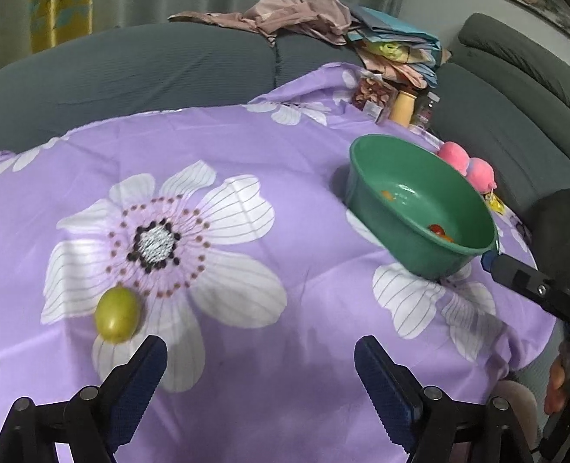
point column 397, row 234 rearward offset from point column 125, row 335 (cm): 8.5
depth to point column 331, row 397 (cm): 15.7
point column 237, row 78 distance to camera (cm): 54.7
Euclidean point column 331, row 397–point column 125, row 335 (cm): 15.2
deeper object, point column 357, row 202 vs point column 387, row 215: point column 357, row 202
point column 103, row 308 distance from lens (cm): 15.0
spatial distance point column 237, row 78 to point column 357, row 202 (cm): 46.7
